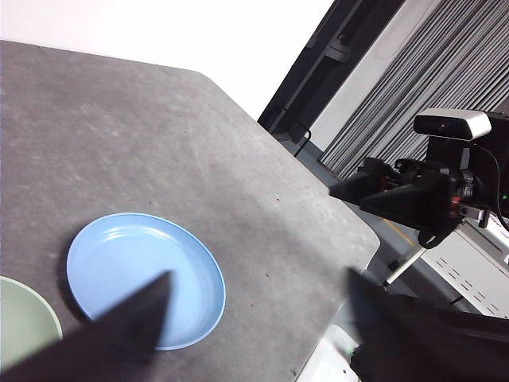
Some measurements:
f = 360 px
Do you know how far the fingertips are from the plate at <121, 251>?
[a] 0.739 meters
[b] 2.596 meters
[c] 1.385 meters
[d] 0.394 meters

d

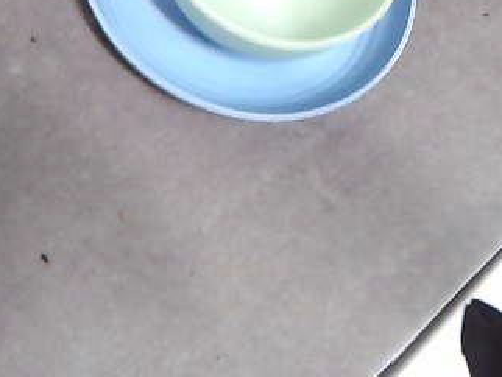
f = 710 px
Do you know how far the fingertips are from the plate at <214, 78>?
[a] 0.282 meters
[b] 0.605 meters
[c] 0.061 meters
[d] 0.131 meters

a

